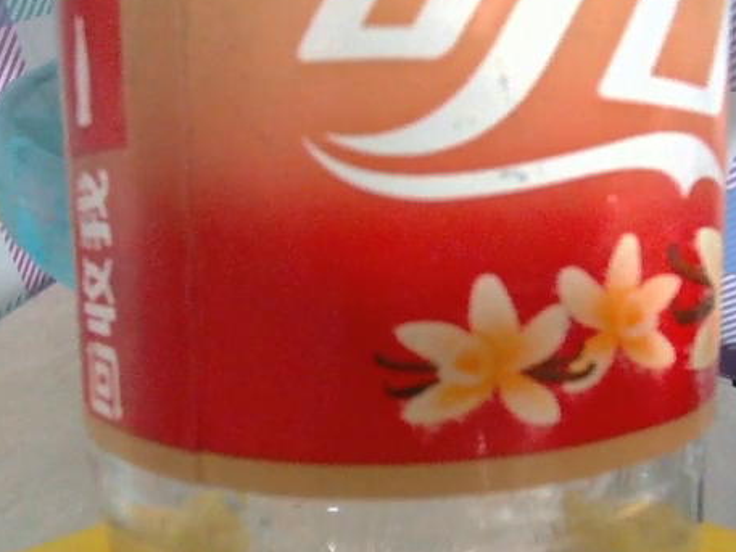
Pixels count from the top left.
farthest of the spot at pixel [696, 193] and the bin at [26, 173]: bin at [26, 173]
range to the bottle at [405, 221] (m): 0.053
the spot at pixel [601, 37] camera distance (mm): 56
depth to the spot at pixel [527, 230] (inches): 2.2
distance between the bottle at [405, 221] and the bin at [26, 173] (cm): 33.8
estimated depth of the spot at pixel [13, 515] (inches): 18.9
